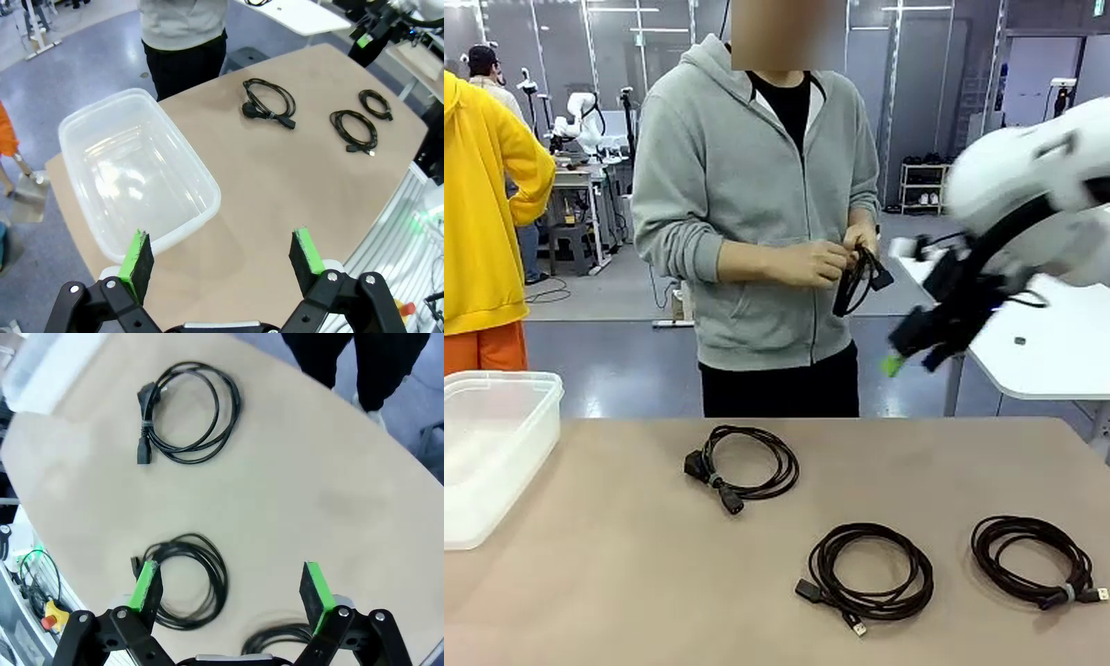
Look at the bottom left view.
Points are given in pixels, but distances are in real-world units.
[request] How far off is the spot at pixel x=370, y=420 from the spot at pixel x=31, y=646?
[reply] 51.7 inches
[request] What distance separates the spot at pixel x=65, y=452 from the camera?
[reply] 18.8 inches
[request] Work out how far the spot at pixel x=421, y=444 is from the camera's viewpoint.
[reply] 36.4 inches
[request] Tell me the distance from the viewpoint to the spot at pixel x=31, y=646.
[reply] 27.7 inches
